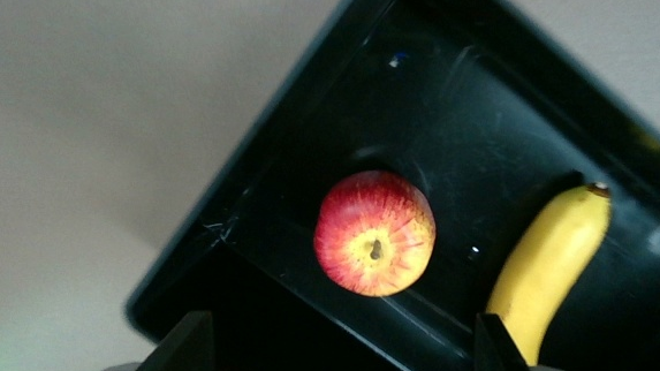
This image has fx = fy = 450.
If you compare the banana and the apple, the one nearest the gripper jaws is the apple.
